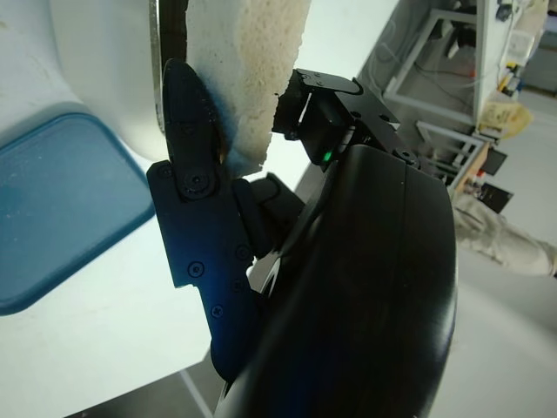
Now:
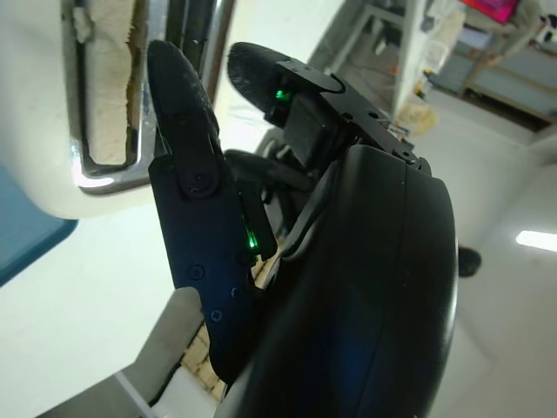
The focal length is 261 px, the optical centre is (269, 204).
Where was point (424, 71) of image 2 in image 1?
[507, 65]
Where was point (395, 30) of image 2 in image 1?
[469, 30]
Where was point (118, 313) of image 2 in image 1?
[189, 304]
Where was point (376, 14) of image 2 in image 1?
[445, 17]
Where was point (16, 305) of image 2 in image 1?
[107, 279]
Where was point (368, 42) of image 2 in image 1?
[439, 46]
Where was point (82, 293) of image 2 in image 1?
[159, 277]
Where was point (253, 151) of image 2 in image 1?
hidden
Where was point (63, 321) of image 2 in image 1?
[143, 303]
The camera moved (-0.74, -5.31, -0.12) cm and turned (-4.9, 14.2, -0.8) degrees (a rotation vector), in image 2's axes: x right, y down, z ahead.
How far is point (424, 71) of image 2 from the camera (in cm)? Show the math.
In image 1: (507, 65)
Lens distortion: too large to triangulate
Depth ≈ 168.9 cm
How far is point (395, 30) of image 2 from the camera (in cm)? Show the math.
In image 1: (469, 30)
Lens distortion: small
With the camera's turn undone = (469, 30) rotated by (4.9, -14.2, 0.8) degrees = (391, 26)
Disparity in x = 391 - 395 = -4 px, too small to triangulate
Depth ≈ 267.2 cm
